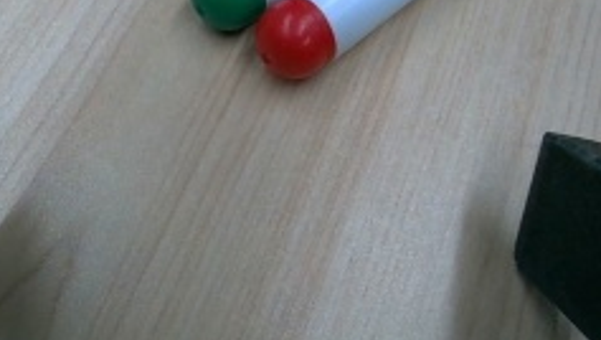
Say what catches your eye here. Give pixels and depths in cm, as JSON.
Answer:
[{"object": "red-capped marker", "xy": [297, 39], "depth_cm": 9.8}]

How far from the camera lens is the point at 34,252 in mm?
89

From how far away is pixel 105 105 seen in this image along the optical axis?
101 millimetres

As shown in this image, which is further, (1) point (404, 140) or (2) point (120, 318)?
(1) point (404, 140)

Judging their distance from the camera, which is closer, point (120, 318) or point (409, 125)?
point (120, 318)

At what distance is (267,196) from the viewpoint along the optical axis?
100mm

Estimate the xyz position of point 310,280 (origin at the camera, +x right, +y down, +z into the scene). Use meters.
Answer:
(0.001, 0.019, 0.095)

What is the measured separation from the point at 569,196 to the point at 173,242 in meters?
0.060

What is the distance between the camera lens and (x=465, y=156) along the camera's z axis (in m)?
0.109

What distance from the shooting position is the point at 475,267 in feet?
0.332

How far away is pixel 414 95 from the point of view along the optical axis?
11.3cm

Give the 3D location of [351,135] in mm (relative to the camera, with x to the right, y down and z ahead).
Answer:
(9, -6, 107)

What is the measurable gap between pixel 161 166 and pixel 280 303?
1.27 inches

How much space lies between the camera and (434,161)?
0.354 ft

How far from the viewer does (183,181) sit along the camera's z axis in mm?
98

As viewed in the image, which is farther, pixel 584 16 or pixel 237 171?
pixel 584 16
